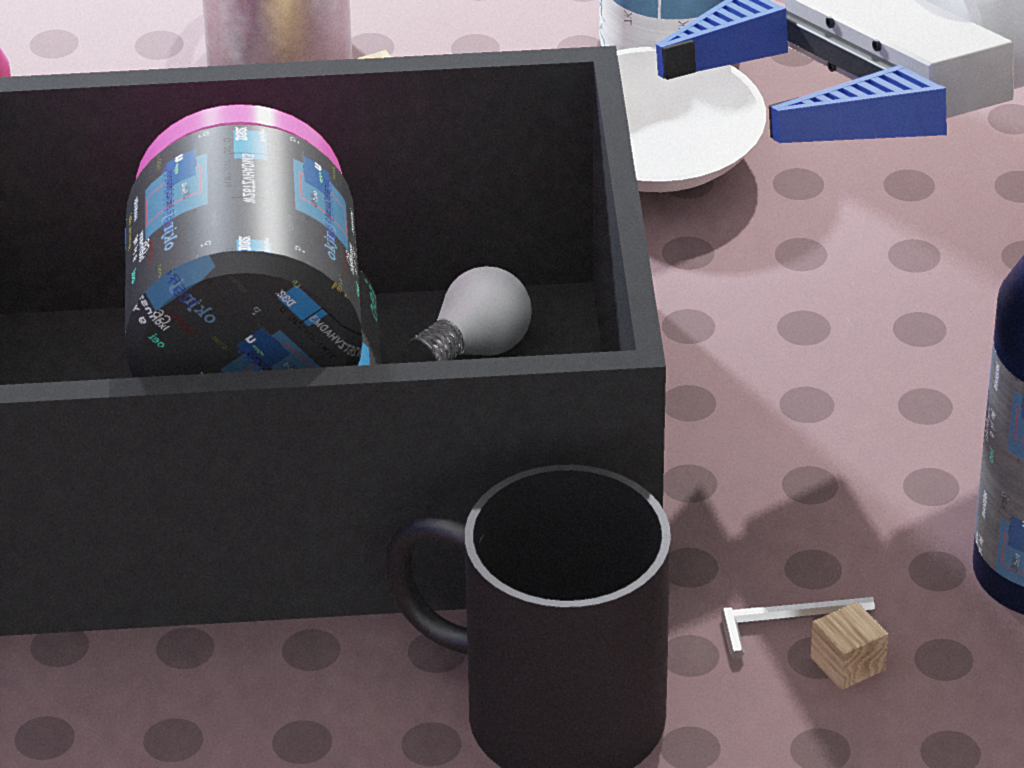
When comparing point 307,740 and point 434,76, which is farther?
point 434,76

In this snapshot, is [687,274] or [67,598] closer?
[67,598]

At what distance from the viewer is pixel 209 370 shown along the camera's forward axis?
146.5cm

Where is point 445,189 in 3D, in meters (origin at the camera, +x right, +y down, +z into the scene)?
(-0.028, -0.081, 1.624)

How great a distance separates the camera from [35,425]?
1.44m

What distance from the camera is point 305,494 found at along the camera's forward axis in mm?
1473

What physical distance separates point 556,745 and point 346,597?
121 mm

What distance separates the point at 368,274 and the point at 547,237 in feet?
0.25

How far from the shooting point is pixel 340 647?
1.50 meters

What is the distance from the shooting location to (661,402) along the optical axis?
145.5cm

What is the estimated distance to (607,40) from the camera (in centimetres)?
177.5

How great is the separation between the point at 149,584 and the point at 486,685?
0.487 feet

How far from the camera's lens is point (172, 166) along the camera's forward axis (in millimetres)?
1489

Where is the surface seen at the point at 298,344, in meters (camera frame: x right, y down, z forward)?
(-0.080, -0.015, 1.460)

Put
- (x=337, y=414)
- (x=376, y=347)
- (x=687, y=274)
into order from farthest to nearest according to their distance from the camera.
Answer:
(x=687, y=274) > (x=376, y=347) > (x=337, y=414)

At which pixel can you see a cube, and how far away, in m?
(849, 645), 1.474 m

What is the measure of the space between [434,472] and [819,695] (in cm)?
17.0

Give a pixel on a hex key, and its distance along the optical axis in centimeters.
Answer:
(779, 614), 151.0 centimeters

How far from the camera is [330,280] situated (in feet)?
4.75
